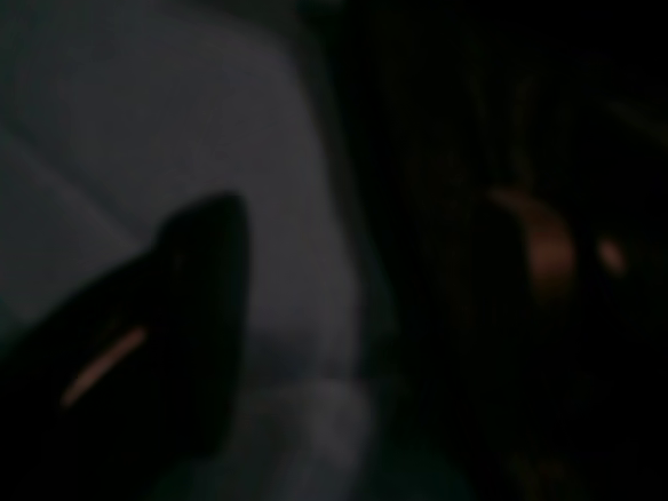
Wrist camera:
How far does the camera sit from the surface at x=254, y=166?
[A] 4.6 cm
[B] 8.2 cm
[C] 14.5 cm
C
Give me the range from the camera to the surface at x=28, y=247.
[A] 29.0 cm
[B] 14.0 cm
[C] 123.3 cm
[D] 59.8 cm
B
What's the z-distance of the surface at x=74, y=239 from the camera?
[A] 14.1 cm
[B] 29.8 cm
A
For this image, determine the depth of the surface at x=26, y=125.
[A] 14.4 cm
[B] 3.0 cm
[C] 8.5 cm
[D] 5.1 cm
A
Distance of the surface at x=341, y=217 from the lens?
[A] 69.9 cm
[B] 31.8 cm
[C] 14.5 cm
C
